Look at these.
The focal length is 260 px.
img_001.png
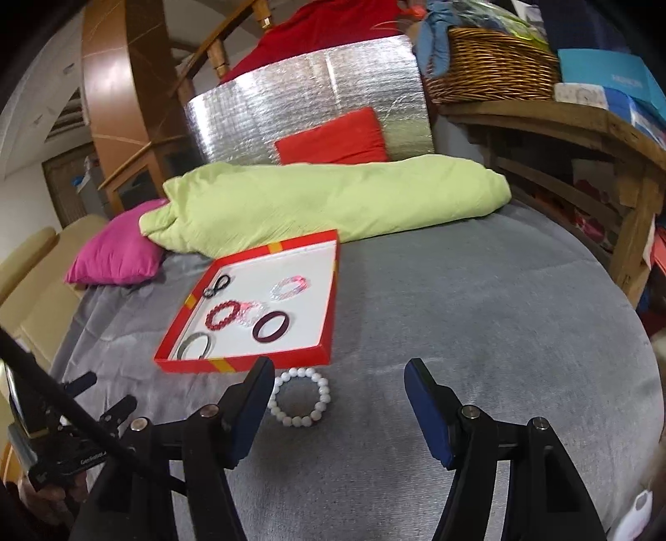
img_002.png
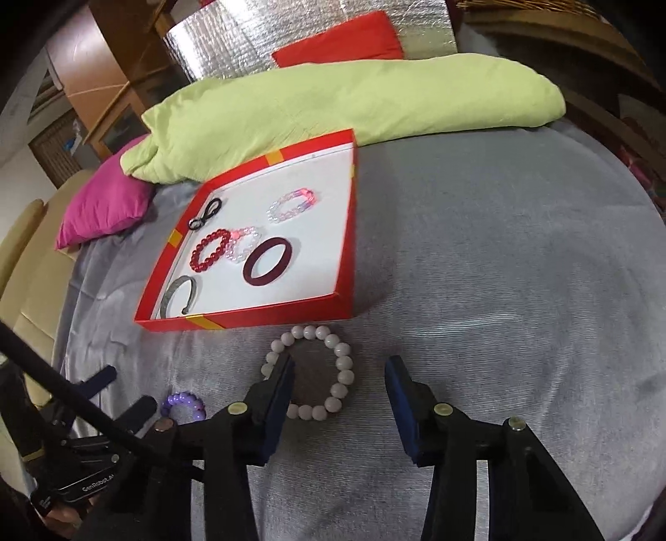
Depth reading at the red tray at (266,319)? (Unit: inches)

7

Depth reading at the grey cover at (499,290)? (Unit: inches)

6

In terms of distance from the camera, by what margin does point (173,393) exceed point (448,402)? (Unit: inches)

2

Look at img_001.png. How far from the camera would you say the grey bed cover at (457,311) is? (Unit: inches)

11

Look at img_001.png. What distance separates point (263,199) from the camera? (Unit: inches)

18

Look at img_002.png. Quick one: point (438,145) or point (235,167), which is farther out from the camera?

point (235,167)

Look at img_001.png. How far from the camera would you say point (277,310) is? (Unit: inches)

13

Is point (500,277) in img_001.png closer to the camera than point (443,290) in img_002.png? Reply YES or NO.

NO

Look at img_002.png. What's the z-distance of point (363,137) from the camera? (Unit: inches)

12

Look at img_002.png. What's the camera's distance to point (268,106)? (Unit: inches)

12

